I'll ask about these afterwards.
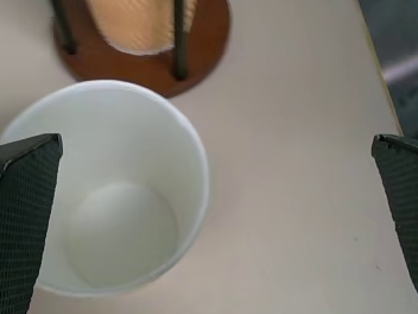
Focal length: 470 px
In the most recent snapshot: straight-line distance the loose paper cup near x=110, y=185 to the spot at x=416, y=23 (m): 0.327
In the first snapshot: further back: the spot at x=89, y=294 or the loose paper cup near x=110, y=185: loose paper cup near x=110, y=185
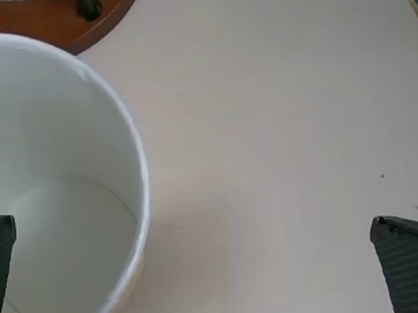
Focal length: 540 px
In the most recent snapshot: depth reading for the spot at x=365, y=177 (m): 0.200
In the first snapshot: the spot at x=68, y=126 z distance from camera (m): 0.176
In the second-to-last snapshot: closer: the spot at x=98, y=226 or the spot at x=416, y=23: spot at x=98, y=226
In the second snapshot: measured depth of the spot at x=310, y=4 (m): 0.219
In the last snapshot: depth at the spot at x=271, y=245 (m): 0.193
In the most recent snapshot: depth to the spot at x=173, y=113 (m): 0.207
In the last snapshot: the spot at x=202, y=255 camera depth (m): 0.192
